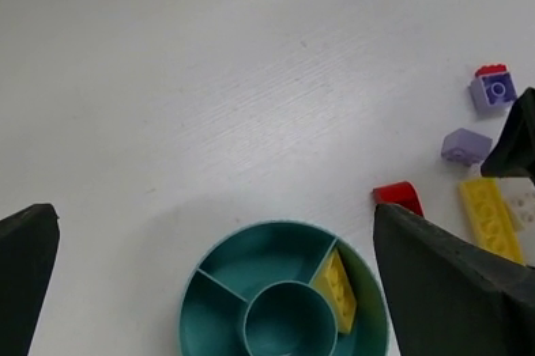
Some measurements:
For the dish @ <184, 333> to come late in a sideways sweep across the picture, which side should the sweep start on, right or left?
right

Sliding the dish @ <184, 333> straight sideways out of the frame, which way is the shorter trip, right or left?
left

